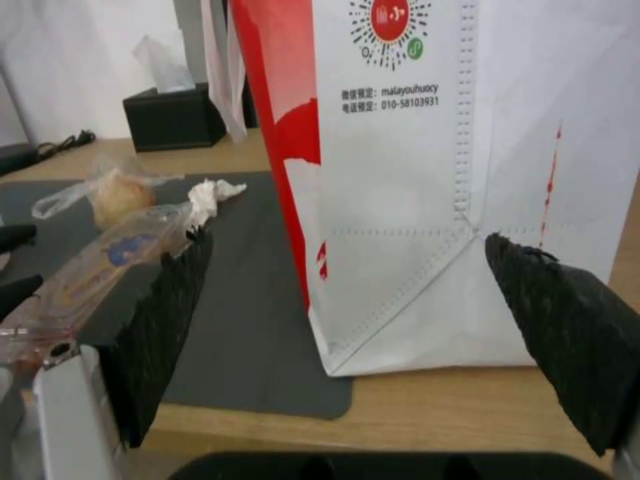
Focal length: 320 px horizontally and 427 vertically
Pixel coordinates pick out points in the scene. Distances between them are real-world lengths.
From the point at (249, 33) to the point at (539, 205) it is 0.21 meters.
From the point at (458, 383) to the point at (422, 402) it is 0.03 meters.
From the point at (244, 305) to the point at (373, 131) it is 0.20 meters.
In this image, the depth of the point at (373, 131) is roughly 0.20 meters.
Measured from the camera, the point at (458, 383) is 0.25 meters away.
Of the point at (244, 305) and the point at (249, 33), the lower depth value goes to the point at (249, 33).
The camera is separated from the point at (297, 77) by 0.21 meters.
